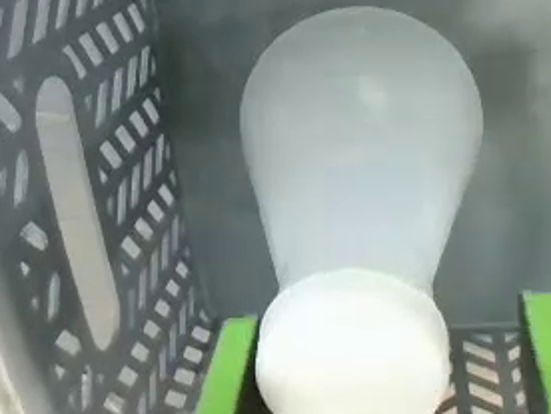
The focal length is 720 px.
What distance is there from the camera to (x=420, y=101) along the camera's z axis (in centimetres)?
20.7

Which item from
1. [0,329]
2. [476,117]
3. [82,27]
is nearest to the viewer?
[0,329]

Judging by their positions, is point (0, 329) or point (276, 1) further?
point (276, 1)

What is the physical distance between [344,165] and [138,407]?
11.6cm

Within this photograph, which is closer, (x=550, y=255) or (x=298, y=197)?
(x=298, y=197)

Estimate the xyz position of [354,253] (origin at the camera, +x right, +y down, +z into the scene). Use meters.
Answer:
(0.016, 0.010, 0.152)

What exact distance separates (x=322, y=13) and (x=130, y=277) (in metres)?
0.11

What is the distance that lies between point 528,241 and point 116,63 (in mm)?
168

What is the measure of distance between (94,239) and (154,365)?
6.4 cm

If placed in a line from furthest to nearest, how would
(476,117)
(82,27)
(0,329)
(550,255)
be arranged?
(550,255), (476,117), (82,27), (0,329)

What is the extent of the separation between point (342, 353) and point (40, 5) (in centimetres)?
11.4

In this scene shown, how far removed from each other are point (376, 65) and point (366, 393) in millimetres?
113

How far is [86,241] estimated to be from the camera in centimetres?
20.6

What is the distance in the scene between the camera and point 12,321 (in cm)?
17.1

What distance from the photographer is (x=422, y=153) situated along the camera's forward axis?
0.19 m

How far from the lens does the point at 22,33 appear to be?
0.17m

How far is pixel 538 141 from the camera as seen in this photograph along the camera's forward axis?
25.3 centimetres

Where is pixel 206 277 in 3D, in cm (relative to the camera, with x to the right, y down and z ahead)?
(-2.9, 2.9, 30.2)

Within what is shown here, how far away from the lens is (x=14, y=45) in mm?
165

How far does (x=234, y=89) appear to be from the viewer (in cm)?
25.9

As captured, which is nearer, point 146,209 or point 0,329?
point 0,329

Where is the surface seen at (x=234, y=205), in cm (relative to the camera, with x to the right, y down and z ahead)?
(-1.6, -0.1, 28.3)

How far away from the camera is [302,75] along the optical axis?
0.730 ft
